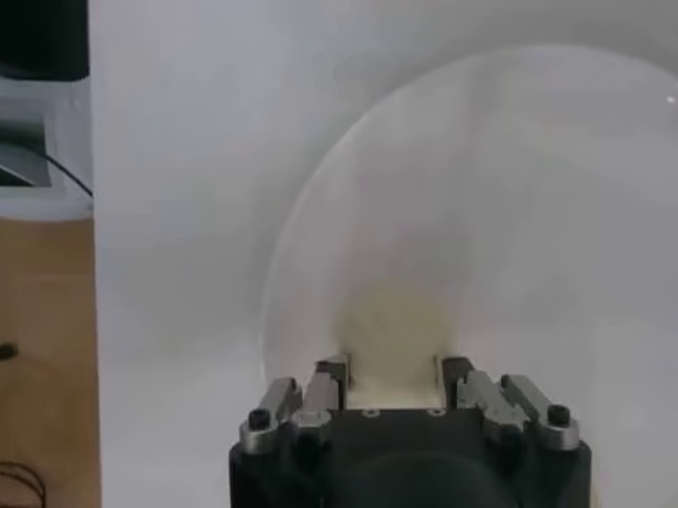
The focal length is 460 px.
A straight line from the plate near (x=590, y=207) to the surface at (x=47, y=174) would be 85.2 centimeters long.
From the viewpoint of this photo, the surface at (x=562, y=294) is 25.1 centimeters away.
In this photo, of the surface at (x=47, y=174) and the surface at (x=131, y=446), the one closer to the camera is the surface at (x=131, y=446).
